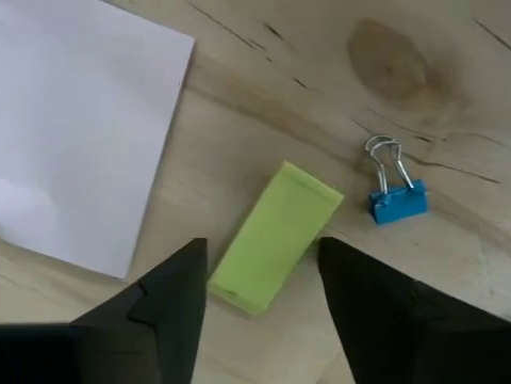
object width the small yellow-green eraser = 2.0 cm
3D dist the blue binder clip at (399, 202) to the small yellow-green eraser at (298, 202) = 2.9 cm
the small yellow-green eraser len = 4.6 cm
